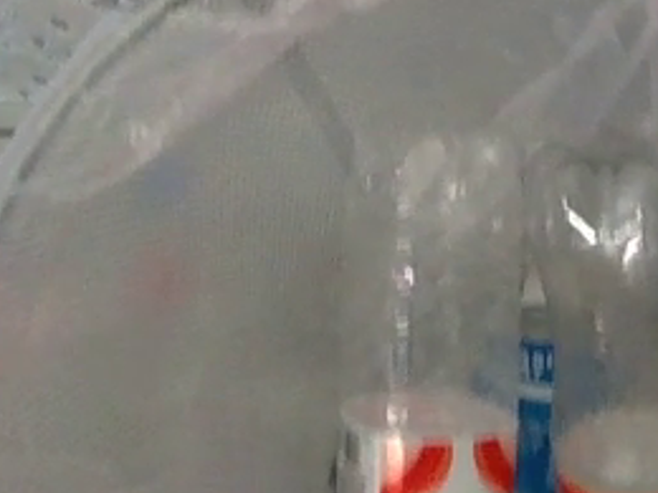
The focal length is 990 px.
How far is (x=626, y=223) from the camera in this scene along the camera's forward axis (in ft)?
1.137

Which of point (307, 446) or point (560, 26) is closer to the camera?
point (560, 26)

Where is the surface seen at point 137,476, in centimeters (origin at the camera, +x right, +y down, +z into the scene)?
(-6.1, 7.3, 32.8)

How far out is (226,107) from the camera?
32.5 cm

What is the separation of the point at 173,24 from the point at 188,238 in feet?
0.252

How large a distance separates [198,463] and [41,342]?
0.099 meters

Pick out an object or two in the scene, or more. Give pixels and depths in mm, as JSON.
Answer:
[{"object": "bin", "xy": [127, 271], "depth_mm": 326}]

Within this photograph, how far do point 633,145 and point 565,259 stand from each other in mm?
49

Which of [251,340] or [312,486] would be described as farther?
[312,486]

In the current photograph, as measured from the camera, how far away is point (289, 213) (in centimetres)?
39.0

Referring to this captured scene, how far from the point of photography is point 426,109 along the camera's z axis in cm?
36.5

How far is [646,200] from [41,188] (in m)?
0.201

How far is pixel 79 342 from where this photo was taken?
311 millimetres

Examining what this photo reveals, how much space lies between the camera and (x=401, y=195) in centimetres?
38.9

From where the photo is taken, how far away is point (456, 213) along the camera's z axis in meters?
0.376

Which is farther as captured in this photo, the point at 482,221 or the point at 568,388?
the point at 568,388

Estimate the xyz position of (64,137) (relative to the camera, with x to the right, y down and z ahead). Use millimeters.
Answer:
(-80, -33, 298)

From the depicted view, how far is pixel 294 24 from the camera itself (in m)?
0.319
